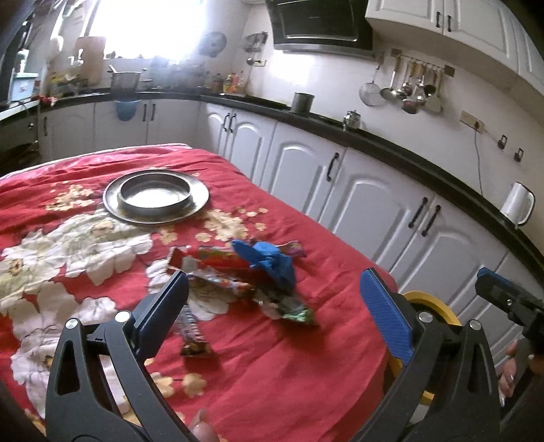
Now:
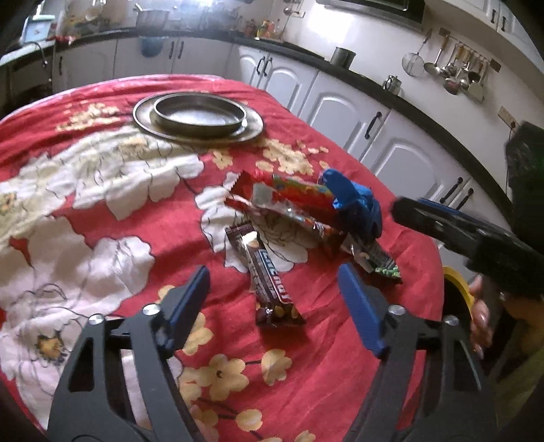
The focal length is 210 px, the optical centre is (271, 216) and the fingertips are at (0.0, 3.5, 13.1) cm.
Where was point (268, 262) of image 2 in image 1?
[188, 314]
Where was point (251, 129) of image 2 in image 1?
[195, 204]
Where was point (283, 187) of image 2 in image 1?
[206, 257]
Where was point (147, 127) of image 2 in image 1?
[113, 211]
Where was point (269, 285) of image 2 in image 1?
[187, 329]
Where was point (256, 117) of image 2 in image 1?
[202, 191]
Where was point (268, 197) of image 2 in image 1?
[194, 266]
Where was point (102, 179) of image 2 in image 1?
[83, 255]
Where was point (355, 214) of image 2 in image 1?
[262, 273]
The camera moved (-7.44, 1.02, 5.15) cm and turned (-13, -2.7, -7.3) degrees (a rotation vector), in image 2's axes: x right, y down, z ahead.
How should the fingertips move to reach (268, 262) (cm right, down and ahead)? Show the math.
In image 1: (188, 314)
Lens distortion: too large to triangulate
Depth ≈ 13.3 cm
Right of the camera = (x − centre x) × depth ÷ focal length = (268 − 271) × 13.3 ÷ 210 = -0.2 cm
Down from the camera = (y − centre y) × depth ÷ focal length = (262 − 216) × 13.3 ÷ 210 = 2.9 cm
From the fingertips = (right, down, depth) − fingertips = (-0.2, 2.9, 13.3) − (0.0, 3.5, 13.1) = (-0.2, -0.6, 0.2) cm
Is that point where the fingertips would close? yes
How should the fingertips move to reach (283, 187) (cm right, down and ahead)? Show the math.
In image 1: (206, 257)
Lens distortion: small
With the camera's turn undone = (206, 257) rotated by (13, 2.7, 7.3) degrees = (216, 201)
Disparity in x = 216 − 283 = -67 px
Pixels from centre = 216 − 271 = -55 px
Depth = (focal length × move right − pixels from centre × move ahead) ÷ disparity = (210 × (-7.44) − (-55) × 5.15) ÷ (-67) = (-1562.4 − (-283.25)) ÷ (-67) = -1279.15 ÷ (-67) = 19.1 cm
Right of the camera = (x − centre x) × depth ÷ focal length = (283 − 271) × 19.1 ÷ 210 = 1.1 cm
Down from the camera = (y − centre y) × depth ÷ focal length = (187 − 216) × 19.1 ÷ 210 = -2.6 cm
From the fingertips = (right, down, depth) − fingertips = (1.1, -2.6, 19.1) − (0.0, 3.5, 13.1) = (1.1, -6.1, 6.0) cm
Is that point where the fingertips would close? no
